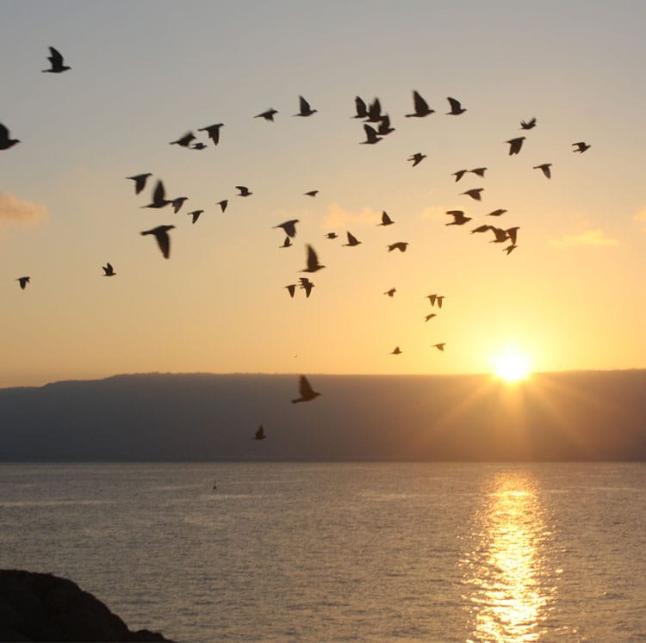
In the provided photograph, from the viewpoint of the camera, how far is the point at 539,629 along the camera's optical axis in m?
73.4

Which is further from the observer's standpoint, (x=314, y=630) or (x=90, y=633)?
(x=314, y=630)

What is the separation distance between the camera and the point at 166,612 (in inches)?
3024

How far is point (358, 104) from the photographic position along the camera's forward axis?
1400 inches

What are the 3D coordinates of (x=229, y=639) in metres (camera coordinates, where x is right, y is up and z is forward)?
(-6.16, -21.01, 66.69)

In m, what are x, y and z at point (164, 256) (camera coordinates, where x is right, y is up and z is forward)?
(-4.13, 1.71, 26.41)

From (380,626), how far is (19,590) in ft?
155

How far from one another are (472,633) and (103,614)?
45.9m

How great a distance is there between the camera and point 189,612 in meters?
77.0

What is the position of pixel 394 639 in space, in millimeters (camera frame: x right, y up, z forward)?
(4747, -21289, 67562)

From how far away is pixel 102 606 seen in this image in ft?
99.3

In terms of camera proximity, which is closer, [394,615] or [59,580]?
[59,580]

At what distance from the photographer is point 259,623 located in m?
72.7

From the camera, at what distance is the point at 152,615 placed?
75.1 meters

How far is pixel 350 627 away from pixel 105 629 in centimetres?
4595

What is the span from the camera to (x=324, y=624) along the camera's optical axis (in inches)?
2876

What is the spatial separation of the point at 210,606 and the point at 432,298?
144ft

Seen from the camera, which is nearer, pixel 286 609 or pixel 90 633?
pixel 90 633

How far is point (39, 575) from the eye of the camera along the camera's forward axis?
104 feet

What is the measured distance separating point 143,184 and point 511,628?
171ft

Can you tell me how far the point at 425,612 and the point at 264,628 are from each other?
14309mm
